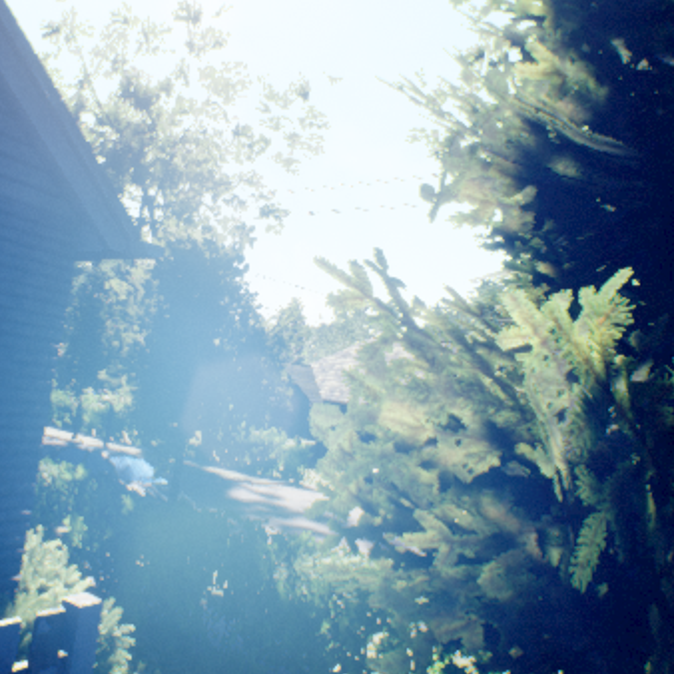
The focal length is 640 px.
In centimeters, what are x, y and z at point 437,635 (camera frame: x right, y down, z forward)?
(48, 153, 360)

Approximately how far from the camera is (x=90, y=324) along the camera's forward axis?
29.4 metres

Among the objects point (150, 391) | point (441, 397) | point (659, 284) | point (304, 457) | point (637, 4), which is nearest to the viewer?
point (441, 397)

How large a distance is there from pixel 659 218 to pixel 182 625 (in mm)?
7228

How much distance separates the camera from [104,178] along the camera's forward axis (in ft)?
17.7

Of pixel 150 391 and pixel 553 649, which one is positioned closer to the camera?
pixel 553 649

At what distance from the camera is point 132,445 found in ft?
99.7

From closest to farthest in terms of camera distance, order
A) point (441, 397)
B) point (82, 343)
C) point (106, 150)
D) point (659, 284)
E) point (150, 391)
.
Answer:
point (441, 397) → point (659, 284) → point (150, 391) → point (82, 343) → point (106, 150)

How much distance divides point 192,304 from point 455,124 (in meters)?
9.00

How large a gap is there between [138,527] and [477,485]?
21.2ft

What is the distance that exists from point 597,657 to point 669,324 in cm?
234

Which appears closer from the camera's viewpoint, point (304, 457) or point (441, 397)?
point (441, 397)

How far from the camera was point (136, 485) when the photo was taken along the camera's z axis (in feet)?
46.5

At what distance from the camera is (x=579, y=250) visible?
4.24 metres

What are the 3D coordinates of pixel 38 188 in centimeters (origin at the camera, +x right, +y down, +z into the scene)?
(-277, -138, 545)

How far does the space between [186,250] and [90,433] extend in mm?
23502

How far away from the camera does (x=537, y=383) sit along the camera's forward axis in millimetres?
2870

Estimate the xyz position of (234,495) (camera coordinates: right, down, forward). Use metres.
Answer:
(-3.57, 5.23, 21.57)

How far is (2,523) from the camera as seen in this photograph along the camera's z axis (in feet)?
17.7

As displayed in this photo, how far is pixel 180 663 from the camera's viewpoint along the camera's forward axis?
27.1 feet

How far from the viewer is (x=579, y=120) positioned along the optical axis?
4469 mm

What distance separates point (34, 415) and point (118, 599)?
4434 millimetres

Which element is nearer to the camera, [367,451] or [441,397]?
[441,397]
